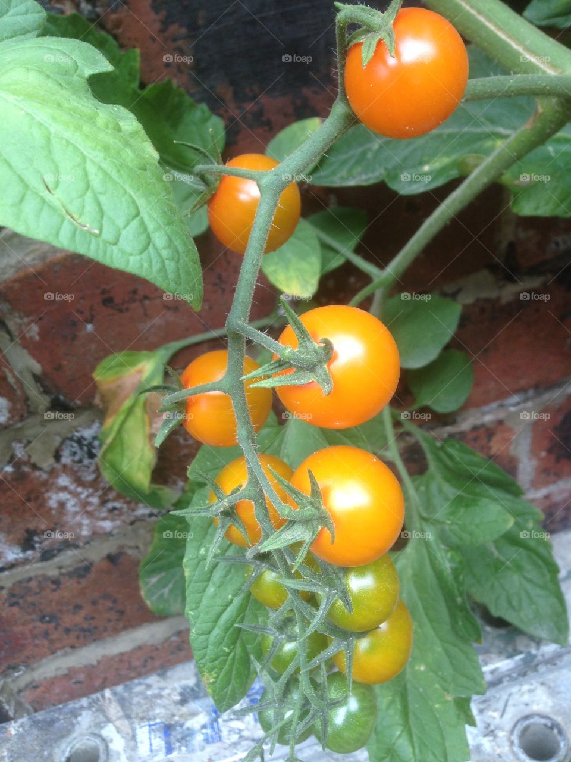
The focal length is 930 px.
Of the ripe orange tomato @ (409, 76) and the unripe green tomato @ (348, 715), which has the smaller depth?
the ripe orange tomato

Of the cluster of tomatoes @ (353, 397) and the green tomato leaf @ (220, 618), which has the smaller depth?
the cluster of tomatoes

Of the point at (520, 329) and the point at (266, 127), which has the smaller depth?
the point at (266, 127)

